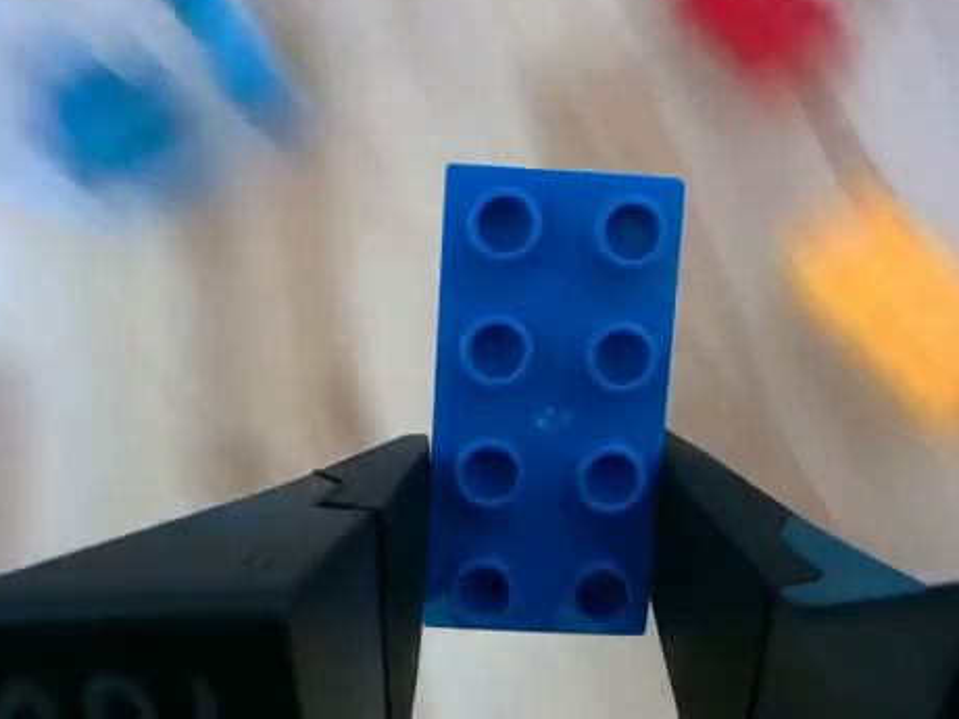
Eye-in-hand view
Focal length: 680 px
Suppose something hits the blue block located at (563, 238) on the side opposite the yellow block located at (887, 288). Does the blue block located at (563, 238) move right or left in the image?

right

Setting something down next to the blue block located at (563, 238) but not between the yellow block located at (887, 288) and the blue block located at (563, 238), which side of the blue block located at (563, 238) should it go, left or right?

left

Of the yellow block located at (887, 288) and the blue block located at (563, 238), is the yellow block located at (887, 288) the one that isn't nearer the camera?

yes

